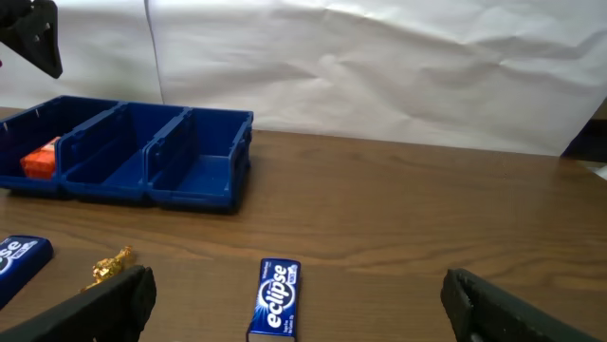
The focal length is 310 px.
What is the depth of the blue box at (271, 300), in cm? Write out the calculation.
True size ≈ 3.4 cm
Endpoints: (256, 299), (297, 302)
Size in the image = √((297 - 256)² + (302 - 299)²) = 41 px
Distance = focal length · true size / size in the image = 310 · 3.4 / 41 = 25.7 cm
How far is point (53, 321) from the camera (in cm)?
6.4
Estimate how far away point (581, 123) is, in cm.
58.3
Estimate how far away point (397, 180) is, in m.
0.494
